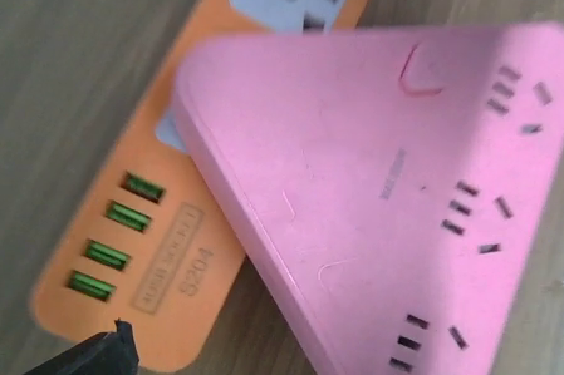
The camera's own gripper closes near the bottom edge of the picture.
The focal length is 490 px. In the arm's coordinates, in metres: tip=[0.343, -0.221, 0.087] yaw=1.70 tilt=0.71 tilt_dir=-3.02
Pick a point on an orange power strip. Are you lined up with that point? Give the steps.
Orange power strip: pixel (148, 255)
Spot straight below the gripper: (358, 350)
Gap right in the image ≈ -0.060 m
Gap up in the image ≈ 0.027 m
Image right, in the arm's axes = (cos(yaw), sin(yaw)) = (cos(1.70), sin(1.70)) = (-0.129, 0.992)
Image up, in the arm's axes = (-sin(yaw), cos(yaw)) = (-0.992, -0.129)
Move = gap right × image right + gap up × image up = -0.060 × (-0.129, 0.992) + 0.027 × (-0.992, -0.129) = (-0.019, -0.063) m
Target = tip + move = (0.343, -0.221) + (-0.019, -0.063) = (0.324, -0.284) m
Length of the move = √((-0.019)² + (-0.063)²) = 0.066 m
Lined up (within 0.02 m)? 0.066 ≥ 0.02, so no
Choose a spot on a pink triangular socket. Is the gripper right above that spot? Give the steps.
Pink triangular socket: pixel (377, 166)
Spot straight below the gripper: (358, 350)
Gap right in the image ≈ 0.006 m
Gap up in the image ≈ 0.050 m
Image right, in the arm's axes = (cos(yaw), sin(yaw)) = (cos(1.70), sin(1.70)) = (-0.129, 0.992)
Image up, in the arm's axes = (-sin(yaw), cos(yaw)) = (-0.992, -0.129)
Move = gap right × image right + gap up × image up = 0.006 × (-0.129, 0.992) + 0.050 × (-0.992, -0.129) = (-0.050, 0.000) m
Target = tip + move = (0.343, -0.221) + (-0.050, 0.000) = (0.293, -0.221) m
Length of the move = √((-0.050)² + 0.000²) = 0.050 m
Lined up (within 0.02 m)? 0.050 ≥ 0.02, so no
